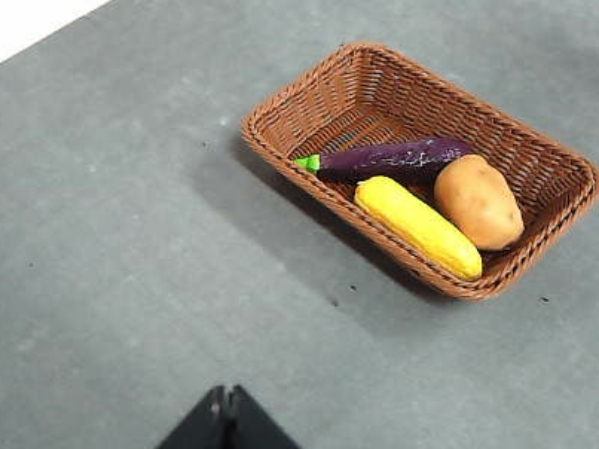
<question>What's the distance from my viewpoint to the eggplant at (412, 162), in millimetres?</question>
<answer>Somewhere near 647 millimetres.</answer>
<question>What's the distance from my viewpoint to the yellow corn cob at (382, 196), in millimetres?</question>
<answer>Somewhere near 609 millimetres.</answer>
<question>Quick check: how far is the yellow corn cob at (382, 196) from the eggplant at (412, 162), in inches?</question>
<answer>Best guess: 2.5 inches.</answer>
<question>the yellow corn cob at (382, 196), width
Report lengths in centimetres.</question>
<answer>About 3.9 centimetres, judging by the image.</answer>
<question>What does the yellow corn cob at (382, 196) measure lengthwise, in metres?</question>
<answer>0.132 metres, roughly.</answer>
